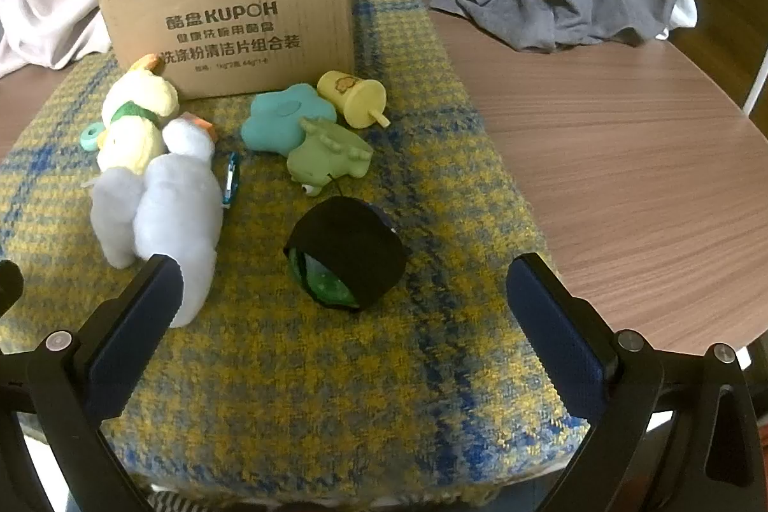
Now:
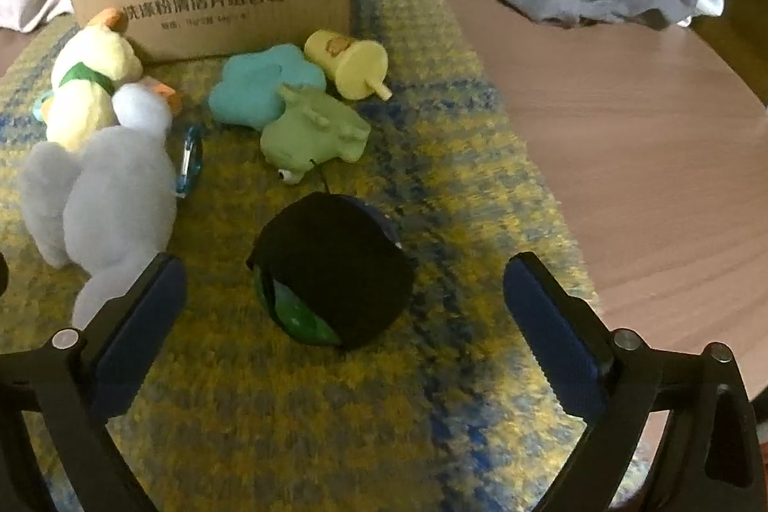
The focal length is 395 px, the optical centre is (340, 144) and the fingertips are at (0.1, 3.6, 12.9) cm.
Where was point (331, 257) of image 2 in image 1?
[348, 238]
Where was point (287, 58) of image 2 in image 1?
[304, 95]
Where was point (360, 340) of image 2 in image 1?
[371, 301]
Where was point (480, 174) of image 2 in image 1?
[462, 182]
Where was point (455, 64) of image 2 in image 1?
[444, 94]
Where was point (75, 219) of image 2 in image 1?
[144, 226]
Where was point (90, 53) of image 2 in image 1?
[139, 94]
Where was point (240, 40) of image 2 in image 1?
[263, 80]
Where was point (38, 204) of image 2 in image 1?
[113, 214]
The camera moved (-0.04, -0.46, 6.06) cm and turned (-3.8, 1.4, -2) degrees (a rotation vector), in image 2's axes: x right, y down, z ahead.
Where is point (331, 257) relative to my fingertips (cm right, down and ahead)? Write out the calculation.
Same point in image 1: (348, 238)
Lens distortion: small
Corrected for the turn = (348, 238) rotated by (3.8, -1.4, 2) degrees = (336, 211)
Parallax in y = 211 − 257 = -46 px
Pixels from centre = 211 − 144 = 67 px
Depth = (focal length × move down − pixels from centre × move ahead) ÷ parallax = (395 × (-0.46) − 67 × 6.06) ÷ (-46) = (-181.7 − 406.02) ÷ (-46) = -587.72 ÷ (-46) = 12.8 cm
Right of the camera = (x − centre x) × depth ÷ focal length = (331 − 340) × 12.8 ÷ 395 = -0.3 cm
Down from the camera = (y − centre y) × depth ÷ focal length = (257 − 144) × 12.8 ÷ 395 = 3.7 cm
From the fingertips = (right, down, depth) − fingertips = (-0.3, 3.7, 12.8) − (0.1, 3.6, 12.9) = (-0.4, 0.1, -0.1) cm
Is that point where the fingertips would close? yes
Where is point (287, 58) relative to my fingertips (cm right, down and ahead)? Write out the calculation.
Same point in image 1: (304, 95)
Lens distortion: small
Corrected for the turn = (304, 95) rotated by (3.8, -1.4, 2) degrees = (296, 67)
Parallax in x = 296 − 287 = 9 px, too small to triangulate
Depth by eye ≈ 26.6 cm
Right of the camera = (x − centre x) × depth ÷ focal length = (287 − 340) × 26.6 ÷ 395 = -3.6 cm
Down from the camera = (y − centre y) × depth ÷ focal length = (58 − 144) × 26.6 ÷ 395 = -5.8 cm
From the fingertips = (right, down, depth) − fingertips = (-3.6, -5.8, 26.6) − (0.1, 3.6, 12.9) = (-3.7, -9.4, 13.7) cm
Is that point where the fingertips would close? no
